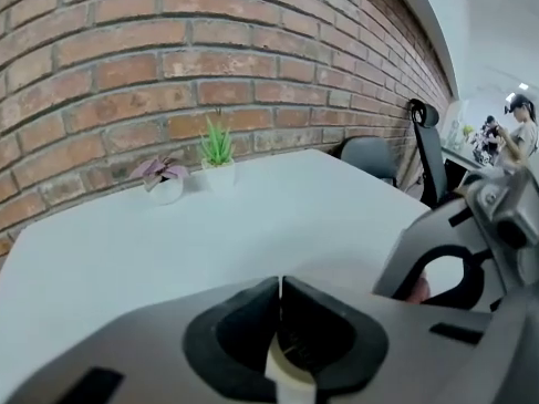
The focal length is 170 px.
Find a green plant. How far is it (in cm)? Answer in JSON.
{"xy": [217, 147], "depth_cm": 25.0}
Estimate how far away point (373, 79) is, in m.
0.509
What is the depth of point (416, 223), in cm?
9.2
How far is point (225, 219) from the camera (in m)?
0.225
